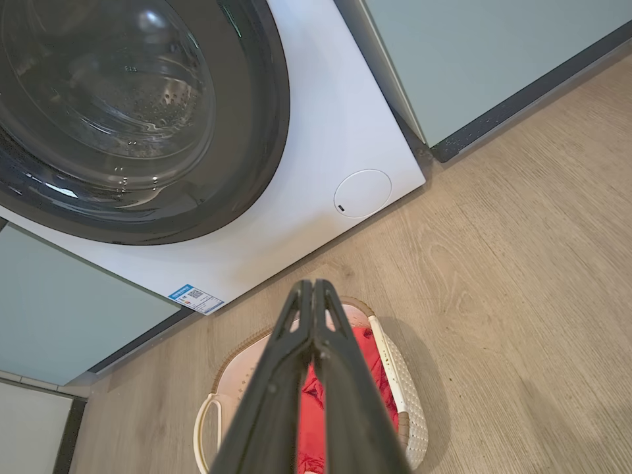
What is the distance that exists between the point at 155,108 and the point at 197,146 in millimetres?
77

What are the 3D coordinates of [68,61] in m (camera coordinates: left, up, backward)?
(0.321, 0.228, -0.398)

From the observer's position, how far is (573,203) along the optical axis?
50.2 cm

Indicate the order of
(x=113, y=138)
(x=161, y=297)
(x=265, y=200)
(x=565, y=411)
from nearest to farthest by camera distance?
(x=565, y=411)
(x=113, y=138)
(x=265, y=200)
(x=161, y=297)

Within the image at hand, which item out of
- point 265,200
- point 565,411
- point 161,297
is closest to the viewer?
point 565,411

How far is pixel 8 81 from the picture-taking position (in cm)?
39.0

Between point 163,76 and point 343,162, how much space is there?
30.7 cm

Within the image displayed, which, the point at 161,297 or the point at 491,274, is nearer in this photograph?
the point at 491,274

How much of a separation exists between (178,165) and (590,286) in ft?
2.046

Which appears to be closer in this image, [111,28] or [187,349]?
[111,28]

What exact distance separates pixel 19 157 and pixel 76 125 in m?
0.094

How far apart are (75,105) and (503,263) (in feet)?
2.222

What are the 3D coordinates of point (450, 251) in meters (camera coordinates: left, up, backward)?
(-0.235, -0.026, -0.573)

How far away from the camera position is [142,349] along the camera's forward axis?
98.1cm

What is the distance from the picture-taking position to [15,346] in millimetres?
776

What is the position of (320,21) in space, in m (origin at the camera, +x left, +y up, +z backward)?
(-0.006, 0.281, -0.416)

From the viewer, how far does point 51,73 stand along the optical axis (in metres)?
0.402

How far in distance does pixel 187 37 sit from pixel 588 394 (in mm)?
646

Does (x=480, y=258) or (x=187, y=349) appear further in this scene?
(x=187, y=349)

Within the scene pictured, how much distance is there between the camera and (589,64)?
565mm

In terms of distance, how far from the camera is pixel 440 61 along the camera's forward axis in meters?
0.501

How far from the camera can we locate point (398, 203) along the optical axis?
0.697 metres

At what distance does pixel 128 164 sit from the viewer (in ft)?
1.680
